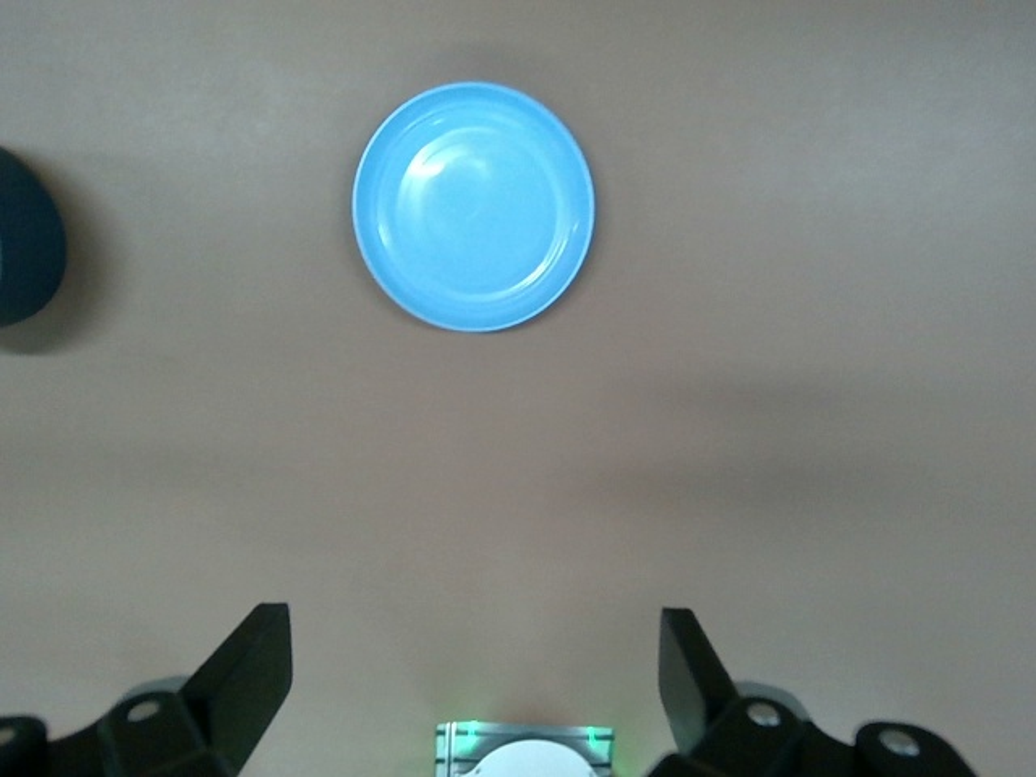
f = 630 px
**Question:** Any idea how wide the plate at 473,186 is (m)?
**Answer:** About 0.199 m.

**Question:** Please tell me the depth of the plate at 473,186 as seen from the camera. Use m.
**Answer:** It's about 0.531 m away.

